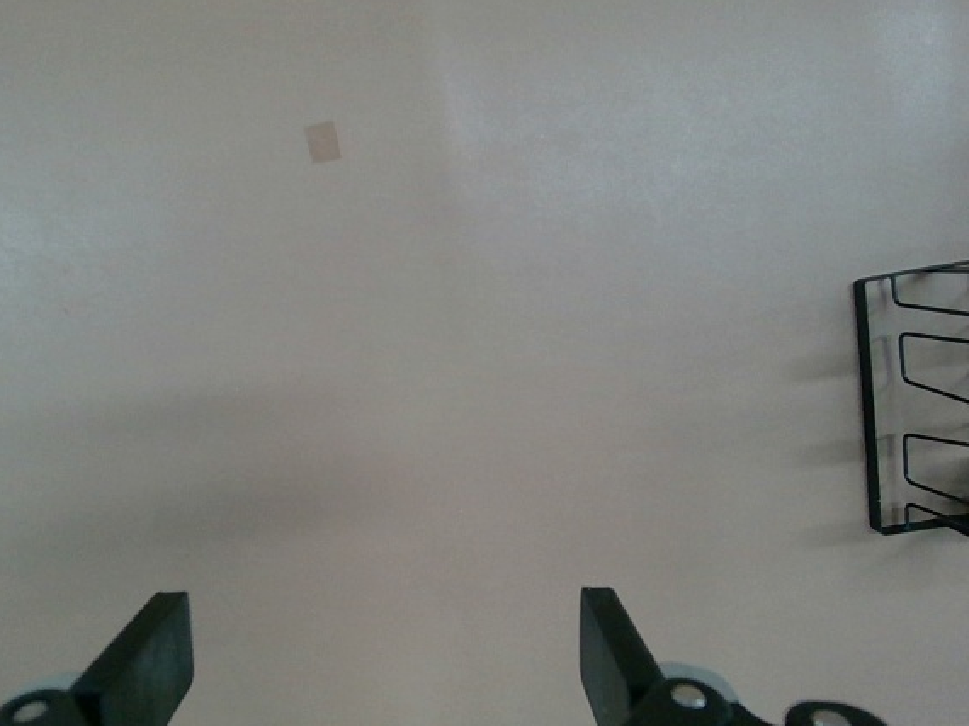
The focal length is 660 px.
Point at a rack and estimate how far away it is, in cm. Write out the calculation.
Location: (910, 311)
Endpoints: (911, 269), (911, 531)
Apparent size = 531 - 269 = 262 px
Actual size ≈ 23.0 cm
Distance from the camera = focal length × actual size / apparent size = 660 × 23.0 / 262 = 57.9 cm
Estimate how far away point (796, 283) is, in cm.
54.8
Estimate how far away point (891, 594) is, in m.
0.586
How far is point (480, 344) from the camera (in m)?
0.549
